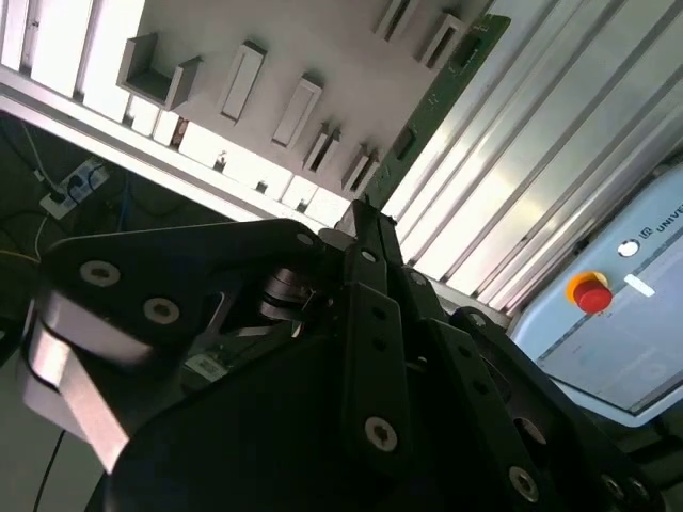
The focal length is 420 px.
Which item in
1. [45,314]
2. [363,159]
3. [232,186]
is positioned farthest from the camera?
[232,186]

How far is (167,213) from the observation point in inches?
51.45

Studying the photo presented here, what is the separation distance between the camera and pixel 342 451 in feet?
0.205

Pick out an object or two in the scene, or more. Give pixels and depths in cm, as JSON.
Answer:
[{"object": "ram", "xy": [449, 91], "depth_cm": 16.3}]

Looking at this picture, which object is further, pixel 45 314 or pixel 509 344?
pixel 509 344

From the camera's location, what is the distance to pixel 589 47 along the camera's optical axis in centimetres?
31.1

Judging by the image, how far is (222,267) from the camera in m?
0.093

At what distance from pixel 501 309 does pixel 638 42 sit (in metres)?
0.262

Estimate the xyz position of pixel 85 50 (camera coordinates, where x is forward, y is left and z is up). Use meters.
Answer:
(0.315, 0.192, 0.153)

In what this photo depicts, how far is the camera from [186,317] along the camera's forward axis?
75 millimetres

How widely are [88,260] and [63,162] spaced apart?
140.1 cm

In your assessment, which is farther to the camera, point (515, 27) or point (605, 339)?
point (605, 339)

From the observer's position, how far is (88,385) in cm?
6.9

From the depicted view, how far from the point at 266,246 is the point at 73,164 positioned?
137.8 centimetres

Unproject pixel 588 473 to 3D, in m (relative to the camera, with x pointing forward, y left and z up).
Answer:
(0.083, -0.049, -0.044)

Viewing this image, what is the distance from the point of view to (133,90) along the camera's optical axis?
28.7 cm

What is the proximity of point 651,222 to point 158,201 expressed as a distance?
1248 mm

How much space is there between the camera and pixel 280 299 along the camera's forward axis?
11.3 centimetres
